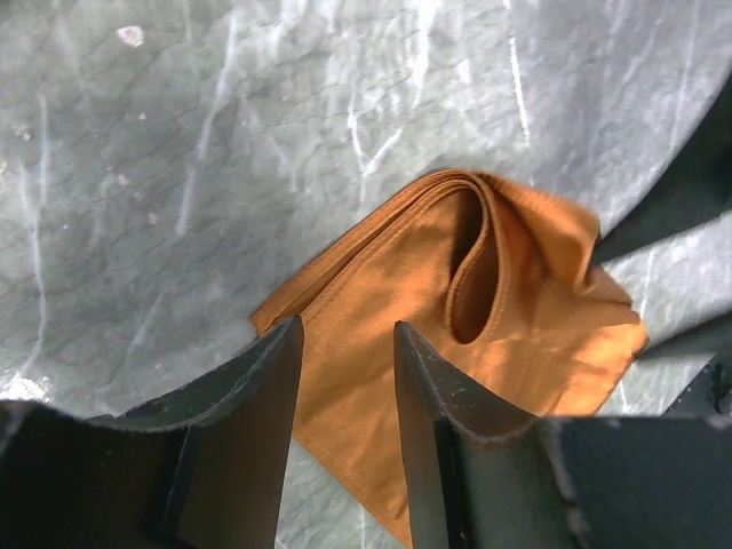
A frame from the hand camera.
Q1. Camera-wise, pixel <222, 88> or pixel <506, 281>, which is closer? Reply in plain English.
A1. In the depth comparison of pixel <222, 88> and pixel <506, 281>, the closer one is pixel <222, 88>.

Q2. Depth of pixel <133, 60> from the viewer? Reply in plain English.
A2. The depth at pixel <133, 60> is 145 millimeters.

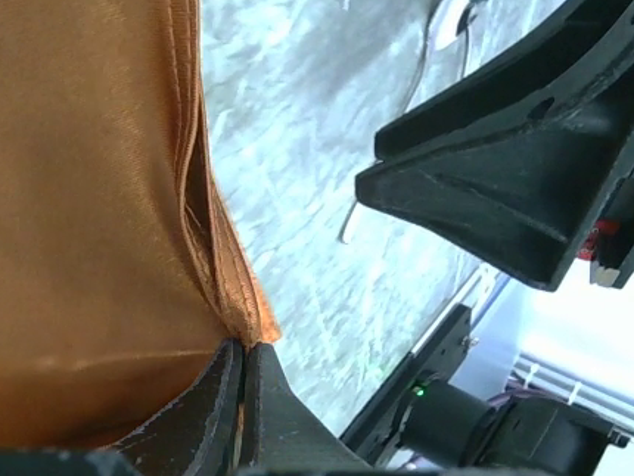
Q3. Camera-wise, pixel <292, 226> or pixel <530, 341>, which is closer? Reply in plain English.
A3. In the depth comparison of pixel <292, 226> and pixel <530, 341>, the closer one is pixel <292, 226>.

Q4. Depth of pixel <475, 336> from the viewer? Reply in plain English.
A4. The depth at pixel <475, 336> is 573 millimeters.

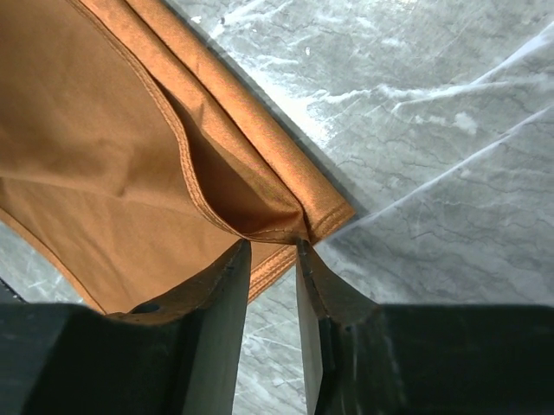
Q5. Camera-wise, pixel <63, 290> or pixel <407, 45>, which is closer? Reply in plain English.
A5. In the depth comparison of pixel <63, 290> and pixel <407, 45>, the closer one is pixel <407, 45>.

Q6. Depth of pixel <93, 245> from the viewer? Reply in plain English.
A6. The depth at pixel <93, 245> is 259 millimeters.

